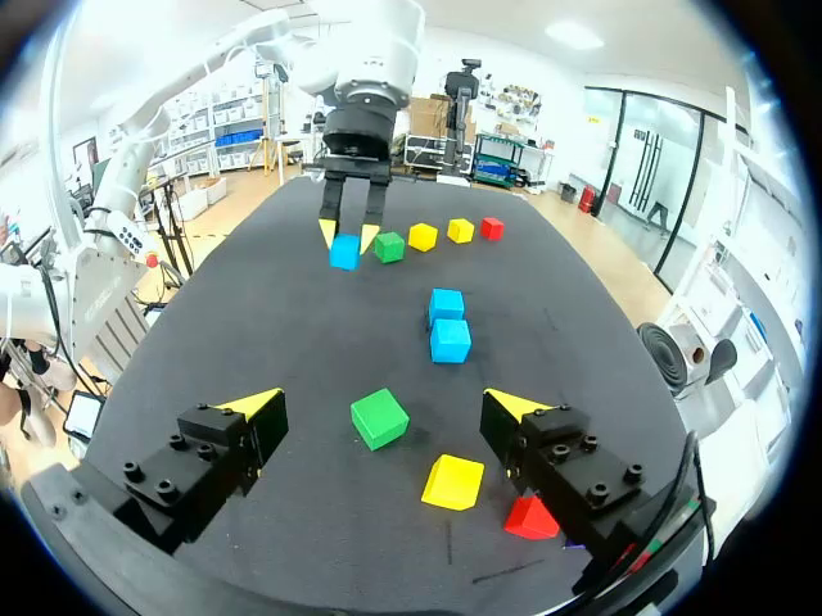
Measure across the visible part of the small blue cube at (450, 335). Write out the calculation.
Physical size: about 3.9 cm
Endpoints: (450, 320), (450, 362)
Size in the image = 362 - 320 = 42 px
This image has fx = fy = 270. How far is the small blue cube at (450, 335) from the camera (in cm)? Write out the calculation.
Depth = focal length * physical size / size in the image = 270 * 3.9 / 42 = 25.1 cm
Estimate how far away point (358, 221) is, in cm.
46.8
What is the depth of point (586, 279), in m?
0.391
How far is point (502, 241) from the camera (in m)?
0.457
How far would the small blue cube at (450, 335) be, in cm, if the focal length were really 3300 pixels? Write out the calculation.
Depth = focal length * physical size / size in the image = 3300 * 3.9 / 42 = 306.4 cm
